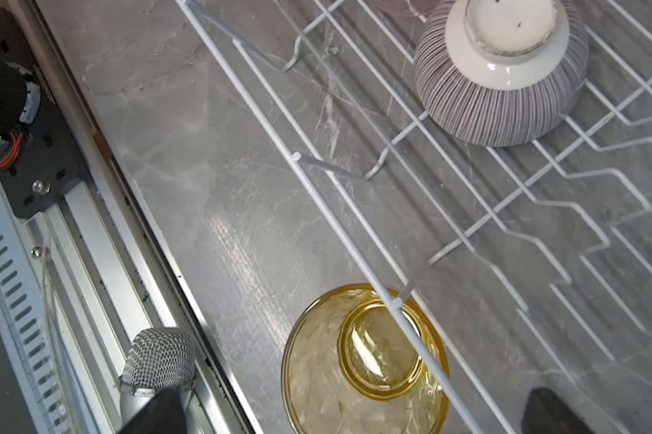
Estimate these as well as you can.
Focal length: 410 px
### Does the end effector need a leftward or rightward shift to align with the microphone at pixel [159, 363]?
left

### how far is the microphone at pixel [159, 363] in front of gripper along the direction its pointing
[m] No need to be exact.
0.13

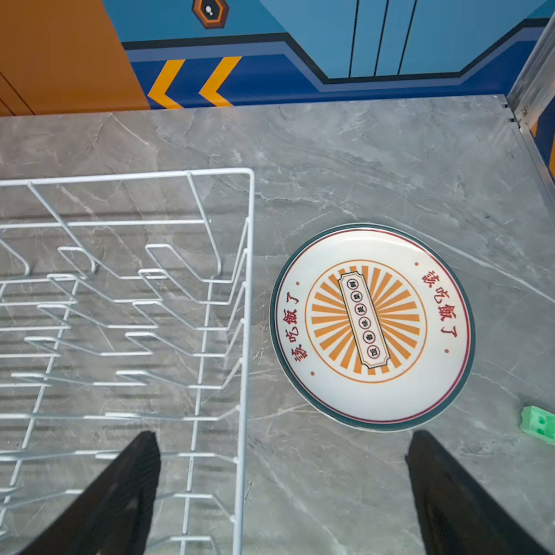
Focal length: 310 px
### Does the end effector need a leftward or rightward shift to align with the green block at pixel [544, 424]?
right

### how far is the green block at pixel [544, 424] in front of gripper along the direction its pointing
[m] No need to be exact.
0.12

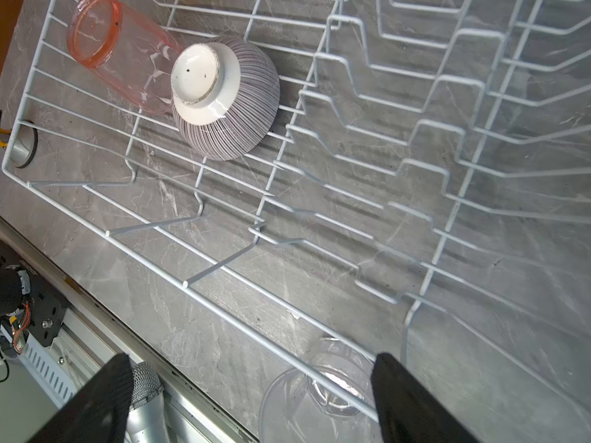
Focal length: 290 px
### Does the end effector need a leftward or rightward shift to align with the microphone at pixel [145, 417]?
left

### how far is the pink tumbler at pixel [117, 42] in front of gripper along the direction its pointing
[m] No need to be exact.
0.22

